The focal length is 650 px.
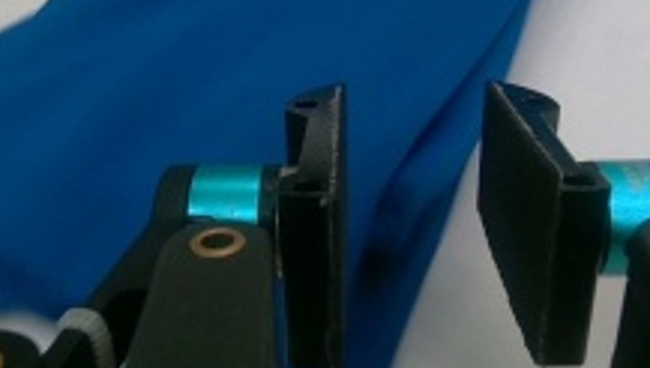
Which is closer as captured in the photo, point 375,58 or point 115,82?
point 375,58

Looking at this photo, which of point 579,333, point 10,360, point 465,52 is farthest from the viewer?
point 465,52

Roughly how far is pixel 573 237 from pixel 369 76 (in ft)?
0.318

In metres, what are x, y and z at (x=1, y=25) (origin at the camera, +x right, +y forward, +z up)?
(-0.120, 0.242, 0.059)

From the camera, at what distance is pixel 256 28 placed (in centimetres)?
19.2

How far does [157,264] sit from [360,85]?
10.6cm

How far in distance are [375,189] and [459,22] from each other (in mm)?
53

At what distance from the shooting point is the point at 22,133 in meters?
0.195

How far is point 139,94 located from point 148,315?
13.9 cm

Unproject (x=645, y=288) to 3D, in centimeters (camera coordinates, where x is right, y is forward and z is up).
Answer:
(3.4, 6.8, -1.1)

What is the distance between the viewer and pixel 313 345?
0.085 m

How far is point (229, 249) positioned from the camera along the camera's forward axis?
70mm

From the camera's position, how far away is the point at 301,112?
0.099m

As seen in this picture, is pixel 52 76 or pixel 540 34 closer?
pixel 540 34

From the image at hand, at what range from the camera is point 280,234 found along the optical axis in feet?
0.258

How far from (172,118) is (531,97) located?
11.1 cm

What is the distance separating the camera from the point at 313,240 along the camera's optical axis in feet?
0.258

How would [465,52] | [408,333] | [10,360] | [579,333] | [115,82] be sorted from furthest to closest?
[115,82]
[465,52]
[408,333]
[579,333]
[10,360]

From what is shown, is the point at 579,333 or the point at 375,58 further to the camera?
the point at 375,58

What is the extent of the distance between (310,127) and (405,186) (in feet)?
0.188

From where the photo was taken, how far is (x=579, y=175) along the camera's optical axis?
0.077 metres

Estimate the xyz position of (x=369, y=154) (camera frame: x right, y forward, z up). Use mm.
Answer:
(11, 153, 7)

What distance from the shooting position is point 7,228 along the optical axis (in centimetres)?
17.4
